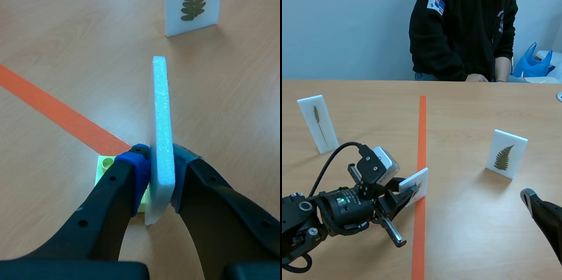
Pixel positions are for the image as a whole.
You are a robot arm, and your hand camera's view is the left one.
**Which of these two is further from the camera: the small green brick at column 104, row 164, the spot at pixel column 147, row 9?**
The spot at pixel column 147, row 9

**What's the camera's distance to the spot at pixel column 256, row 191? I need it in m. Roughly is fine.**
0.15 m

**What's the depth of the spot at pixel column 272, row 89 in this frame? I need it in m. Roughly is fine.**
0.20 m

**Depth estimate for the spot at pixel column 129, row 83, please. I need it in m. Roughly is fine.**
0.22 m

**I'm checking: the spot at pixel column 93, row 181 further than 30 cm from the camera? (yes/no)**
No

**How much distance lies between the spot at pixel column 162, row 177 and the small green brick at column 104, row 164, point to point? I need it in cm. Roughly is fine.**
8 cm

